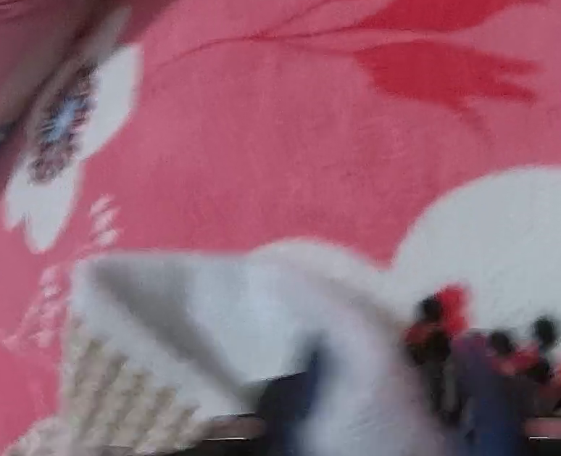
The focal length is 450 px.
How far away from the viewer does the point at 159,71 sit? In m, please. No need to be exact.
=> From where the picture was taken, the point at 159,71 is about 0.28 meters away.
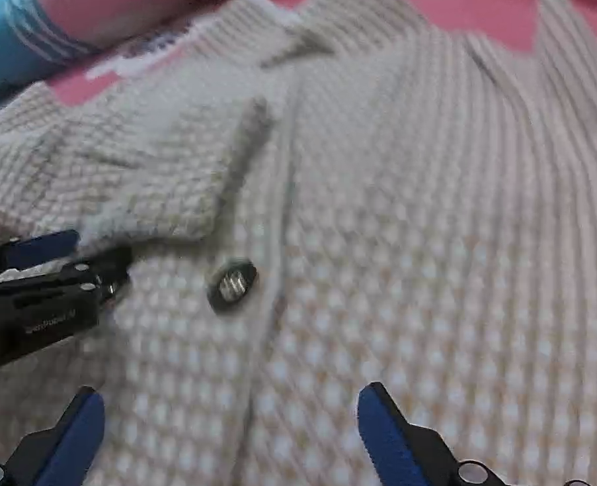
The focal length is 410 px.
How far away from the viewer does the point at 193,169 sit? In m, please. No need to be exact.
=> From where the picture was taken, the point at 193,169 is about 0.22 meters away.
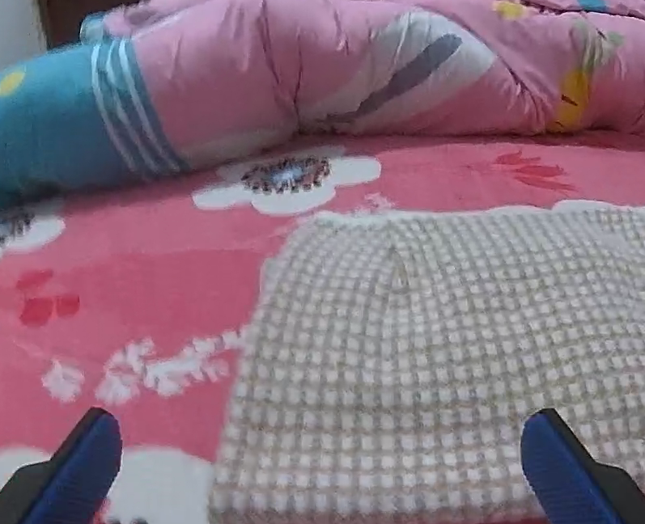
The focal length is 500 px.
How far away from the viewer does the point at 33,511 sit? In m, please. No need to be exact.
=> From where the picture was taken, the point at 33,511 is about 0.07 meters away.
